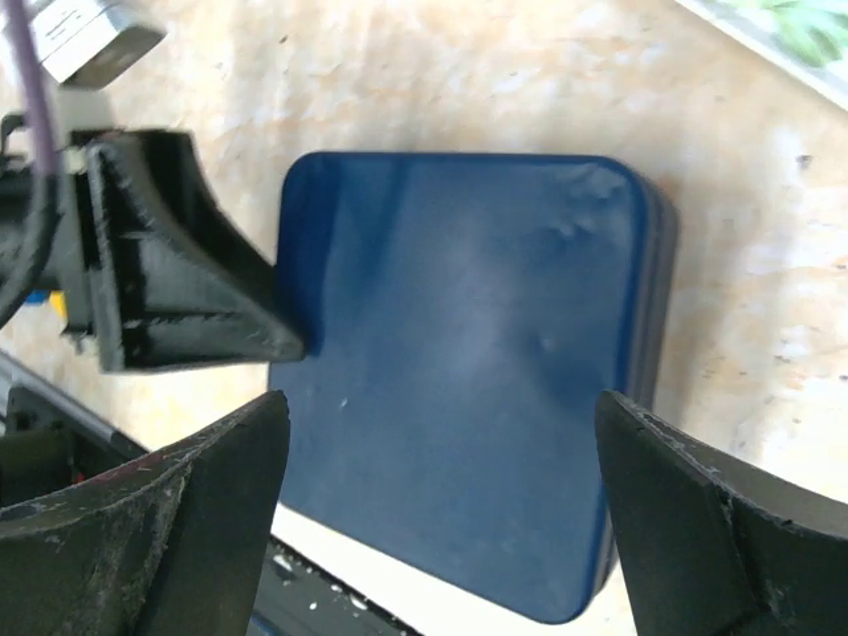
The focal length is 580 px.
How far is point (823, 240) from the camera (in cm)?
23.5
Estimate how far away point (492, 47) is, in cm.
29.9
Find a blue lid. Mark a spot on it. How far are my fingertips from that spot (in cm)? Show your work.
Where the fingertips would meet: pixel (442, 401), depth: about 14.9 cm
Blue lid: pixel (471, 264), depth: about 23.8 cm
Forward = object depth - fingertip depth = 23.8 - 14.9 = 8.9 cm
Right of the fingertips: about 1.0 cm
Down from the fingertips: about -4.4 cm
Straight-line distance = sqrt(forward^2 + right^2 + down^2) = sqrt(8.9^2 + 1.0^2 + (-4.4)^2) = 10.0 cm
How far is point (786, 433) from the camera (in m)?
0.245
